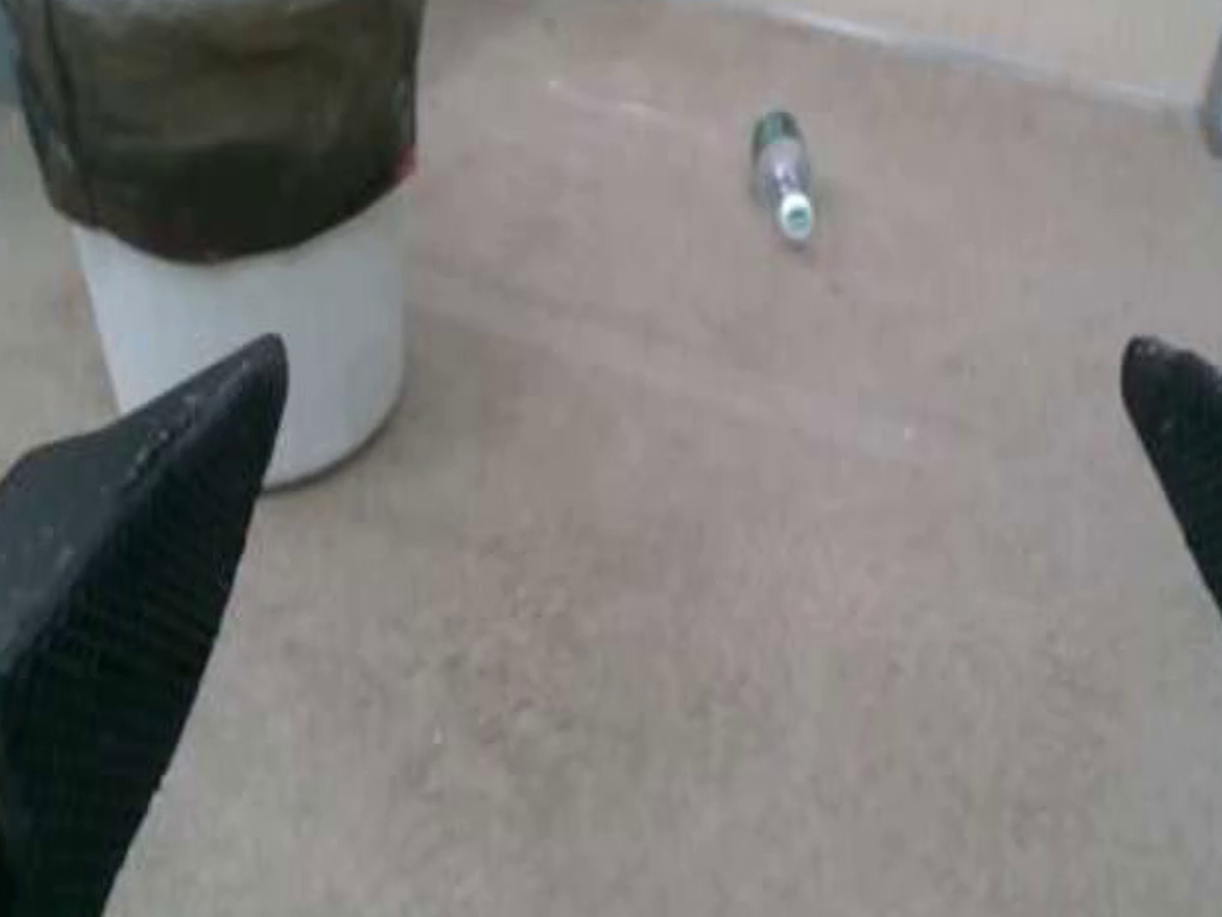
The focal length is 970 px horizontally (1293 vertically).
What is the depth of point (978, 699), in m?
0.523
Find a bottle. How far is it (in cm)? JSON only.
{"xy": [781, 168], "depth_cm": 95.9}
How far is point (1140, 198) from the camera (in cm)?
105.2
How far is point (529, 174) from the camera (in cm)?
100.1
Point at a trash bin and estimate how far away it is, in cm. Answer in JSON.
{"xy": [217, 20], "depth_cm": 48.9}
